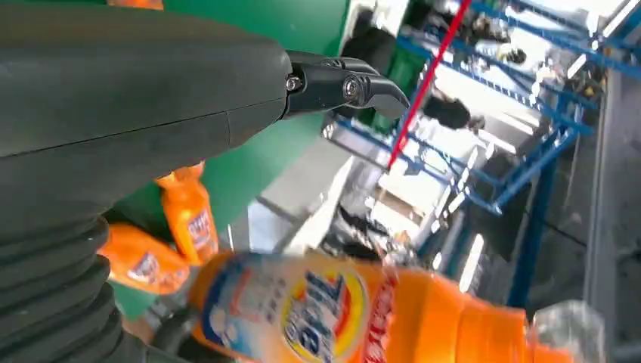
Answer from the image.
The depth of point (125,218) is 54 cm.
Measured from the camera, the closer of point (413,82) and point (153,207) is point (153,207).
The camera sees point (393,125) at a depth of 336 cm.
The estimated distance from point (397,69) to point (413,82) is 20 cm.
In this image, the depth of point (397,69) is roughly 293 cm.
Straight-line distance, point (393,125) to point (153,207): 301 cm.
